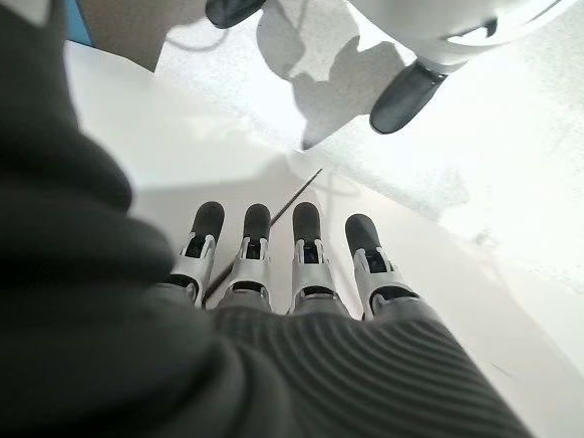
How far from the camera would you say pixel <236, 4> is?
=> Roughly 18.4 inches.
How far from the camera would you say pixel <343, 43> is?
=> Roughly 18.8 inches.
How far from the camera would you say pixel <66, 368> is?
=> Roughly 1.5 inches.
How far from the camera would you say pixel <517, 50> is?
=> Roughly 19.2 inches.
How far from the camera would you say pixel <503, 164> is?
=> Roughly 20.3 inches.
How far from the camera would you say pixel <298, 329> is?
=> Roughly 2.7 inches.
